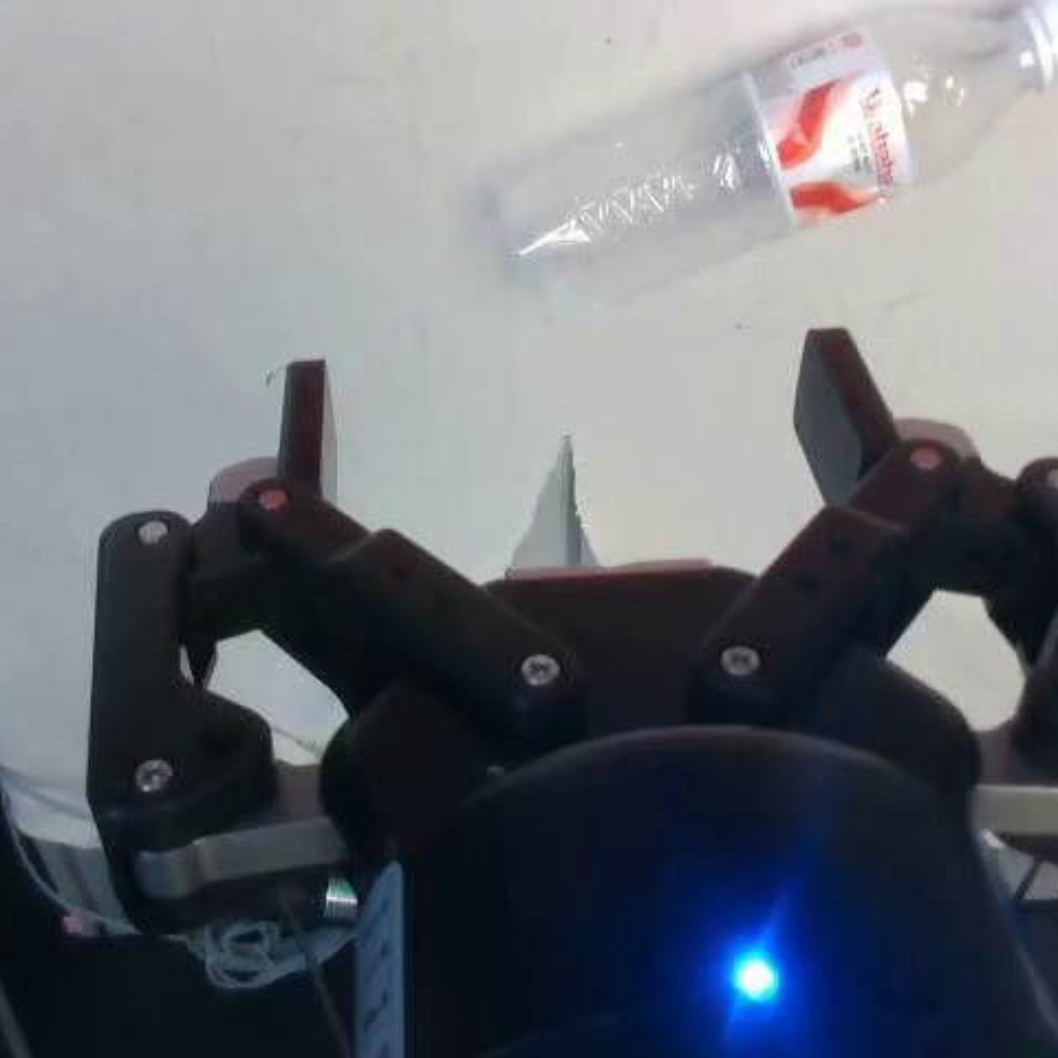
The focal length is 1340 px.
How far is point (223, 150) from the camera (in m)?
0.576
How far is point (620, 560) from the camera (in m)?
0.755
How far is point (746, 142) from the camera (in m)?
0.520
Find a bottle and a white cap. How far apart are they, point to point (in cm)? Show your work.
Bottle: at (862, 115), depth ~ 50.4 cm
White cap: at (1056, 38), depth ~ 50.1 cm
Gap in the image plane ~ 7.6 cm
Depth gap = 50.4 - 50.1 = 0.3 cm
Distance = sqrt(gap in the image plane**2 + depth gap**2) = sqrt(7.6**2 + 0.3**2) = 7.6 cm
